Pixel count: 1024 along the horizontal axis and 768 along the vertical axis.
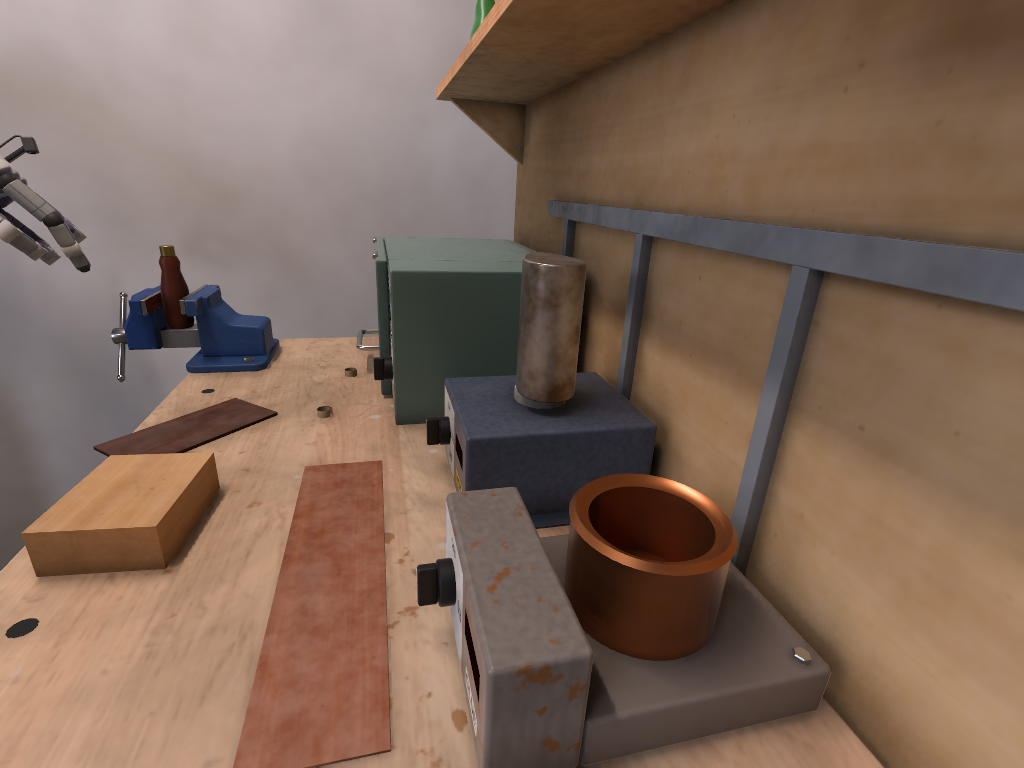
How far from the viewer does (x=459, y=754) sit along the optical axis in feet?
1.04

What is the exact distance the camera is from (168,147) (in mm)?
1165

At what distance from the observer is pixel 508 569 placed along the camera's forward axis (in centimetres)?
33.4

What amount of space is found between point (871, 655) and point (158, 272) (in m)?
1.49

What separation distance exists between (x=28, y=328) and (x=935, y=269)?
167.5 cm

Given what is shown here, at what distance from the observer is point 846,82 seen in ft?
1.09

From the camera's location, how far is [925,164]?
0.938 ft

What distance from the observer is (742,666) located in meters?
0.34

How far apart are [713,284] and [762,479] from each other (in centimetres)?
17.9

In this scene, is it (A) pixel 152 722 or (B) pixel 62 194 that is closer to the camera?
(A) pixel 152 722

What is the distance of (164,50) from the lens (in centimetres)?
110.3

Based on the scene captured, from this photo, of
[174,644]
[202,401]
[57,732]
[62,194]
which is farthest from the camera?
[62,194]

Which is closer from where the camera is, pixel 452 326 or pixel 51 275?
pixel 452 326

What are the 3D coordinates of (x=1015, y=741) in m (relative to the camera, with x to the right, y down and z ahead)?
(0.251, 0.178, 0.256)

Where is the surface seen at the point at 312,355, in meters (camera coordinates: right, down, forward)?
(-0.391, -0.056, 1.008)

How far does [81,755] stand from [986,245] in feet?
1.89

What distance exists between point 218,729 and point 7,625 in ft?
0.69

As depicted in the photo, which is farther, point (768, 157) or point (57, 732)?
point (768, 157)

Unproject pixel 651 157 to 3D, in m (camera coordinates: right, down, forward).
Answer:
(0.154, -0.249, 0.566)

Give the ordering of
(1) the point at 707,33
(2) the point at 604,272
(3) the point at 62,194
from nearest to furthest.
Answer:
(1) the point at 707,33 → (2) the point at 604,272 → (3) the point at 62,194

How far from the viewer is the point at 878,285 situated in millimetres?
316

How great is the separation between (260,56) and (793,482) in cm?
134.9

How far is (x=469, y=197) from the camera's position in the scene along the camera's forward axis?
136.2 centimetres
